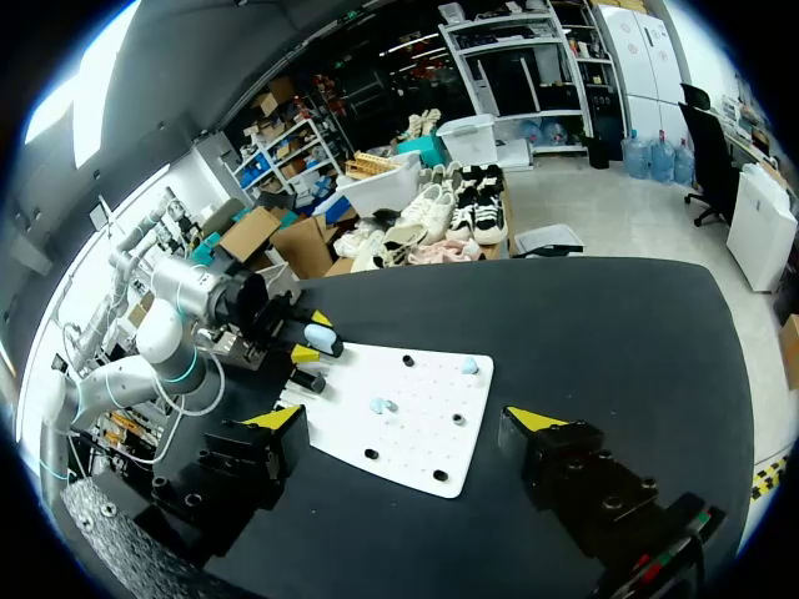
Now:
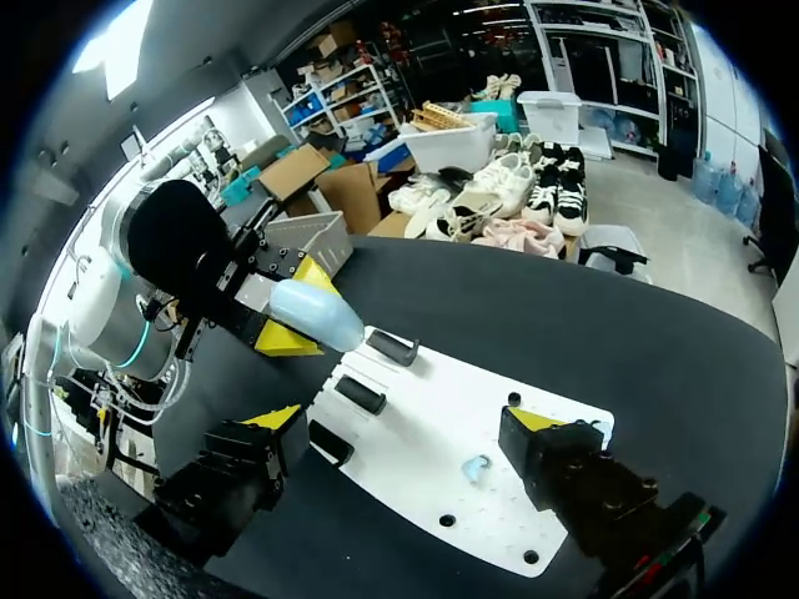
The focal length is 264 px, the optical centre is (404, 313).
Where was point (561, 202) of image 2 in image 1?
[477, 218]
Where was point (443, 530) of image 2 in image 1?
[373, 466]
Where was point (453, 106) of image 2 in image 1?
[384, 150]
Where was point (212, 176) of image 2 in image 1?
[177, 245]
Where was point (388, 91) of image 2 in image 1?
[328, 143]
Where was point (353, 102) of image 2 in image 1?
[298, 158]
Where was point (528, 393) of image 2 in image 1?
[421, 355]
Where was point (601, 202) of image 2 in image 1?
[534, 208]
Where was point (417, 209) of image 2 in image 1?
[358, 251]
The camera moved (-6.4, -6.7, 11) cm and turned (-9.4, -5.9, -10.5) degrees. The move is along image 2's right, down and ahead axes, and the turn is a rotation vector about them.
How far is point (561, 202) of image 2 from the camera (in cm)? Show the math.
In image 1: (477, 218)
Lens distortion: too large to triangulate
Depth ≈ 61.8 cm
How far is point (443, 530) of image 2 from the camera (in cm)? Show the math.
In image 1: (373, 466)
Lens distortion: too large to triangulate
Depth ≈ 16.2 cm
